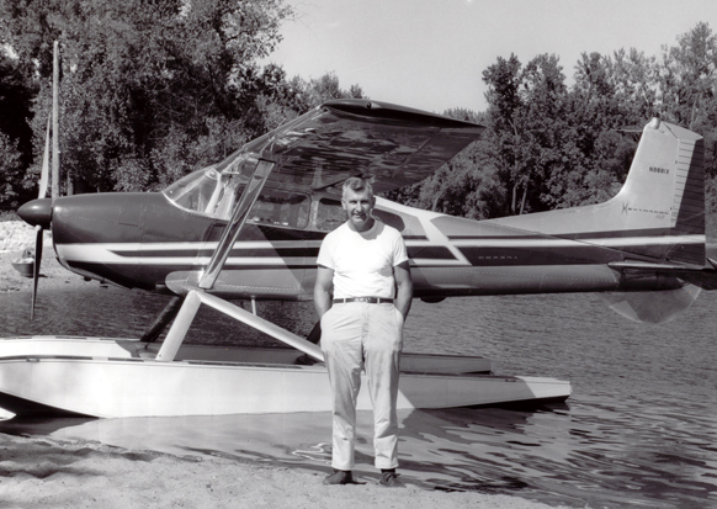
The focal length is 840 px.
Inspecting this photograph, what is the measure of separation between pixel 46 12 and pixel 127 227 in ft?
114

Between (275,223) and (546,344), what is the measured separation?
22.8 feet

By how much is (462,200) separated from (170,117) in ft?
86.8

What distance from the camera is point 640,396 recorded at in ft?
30.7

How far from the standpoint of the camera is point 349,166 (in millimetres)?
7961

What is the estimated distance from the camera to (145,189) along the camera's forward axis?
99.0ft

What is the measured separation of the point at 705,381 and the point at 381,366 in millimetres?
7198

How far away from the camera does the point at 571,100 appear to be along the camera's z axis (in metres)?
58.5

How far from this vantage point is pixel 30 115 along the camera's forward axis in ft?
137

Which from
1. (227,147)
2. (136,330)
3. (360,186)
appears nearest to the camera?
(360,186)

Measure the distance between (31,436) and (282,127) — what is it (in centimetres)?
316

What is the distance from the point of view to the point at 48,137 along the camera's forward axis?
1008 cm

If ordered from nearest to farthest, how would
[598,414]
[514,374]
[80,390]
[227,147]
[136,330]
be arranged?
[80,390] < [598,414] < [514,374] < [136,330] < [227,147]

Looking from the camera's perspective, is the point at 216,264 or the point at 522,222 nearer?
the point at 216,264

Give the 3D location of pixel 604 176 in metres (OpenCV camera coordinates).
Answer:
(15.74, -4.97, 53.76)

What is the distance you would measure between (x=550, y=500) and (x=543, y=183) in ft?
177

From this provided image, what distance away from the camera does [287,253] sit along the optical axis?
820 centimetres

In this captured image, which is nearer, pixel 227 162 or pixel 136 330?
pixel 227 162

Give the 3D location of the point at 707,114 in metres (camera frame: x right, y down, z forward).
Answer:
(24.15, -9.71, 58.13)

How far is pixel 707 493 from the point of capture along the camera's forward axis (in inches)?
212

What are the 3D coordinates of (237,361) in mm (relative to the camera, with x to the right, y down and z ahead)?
(-1263, 1116, 8698)

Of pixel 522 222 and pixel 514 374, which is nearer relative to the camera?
pixel 522 222

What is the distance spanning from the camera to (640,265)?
927 centimetres
